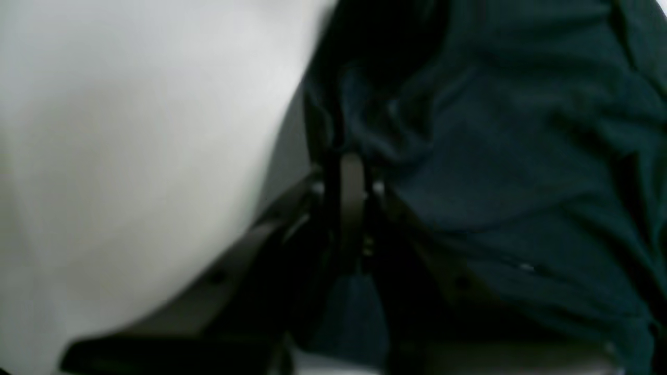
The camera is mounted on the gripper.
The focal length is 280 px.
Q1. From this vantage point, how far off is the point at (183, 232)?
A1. Approximately 0.127 m

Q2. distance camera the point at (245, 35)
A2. Approximately 0.134 m

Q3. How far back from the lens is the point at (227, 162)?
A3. Approximately 0.133 m

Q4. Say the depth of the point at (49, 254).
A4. Approximately 0.112 m

